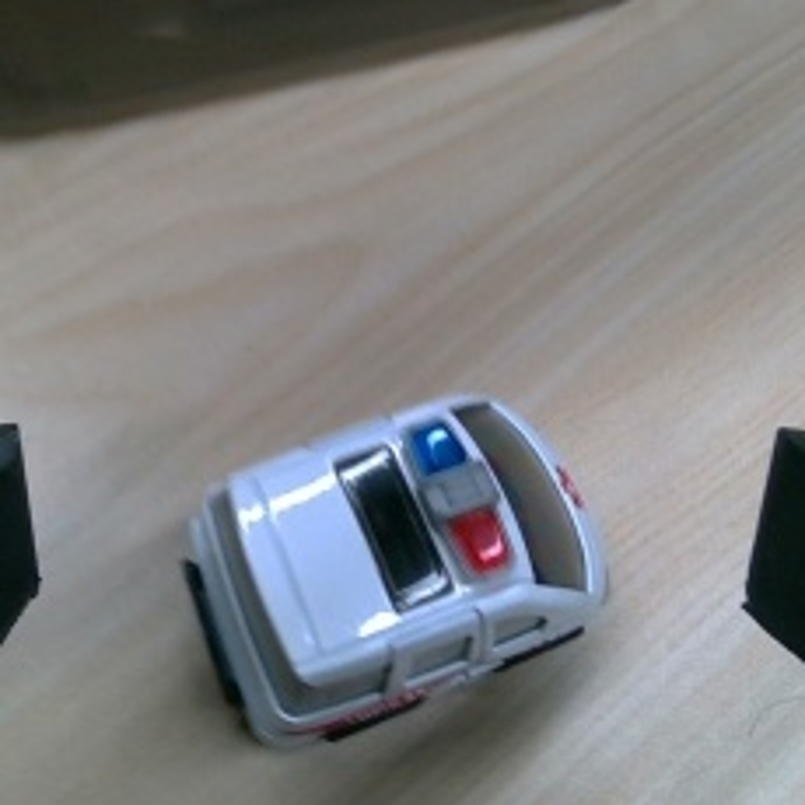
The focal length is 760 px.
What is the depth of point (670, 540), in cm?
14.1
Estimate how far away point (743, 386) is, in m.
0.155
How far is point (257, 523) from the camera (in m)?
0.095
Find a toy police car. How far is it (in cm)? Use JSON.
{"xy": [397, 568], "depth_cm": 9.4}
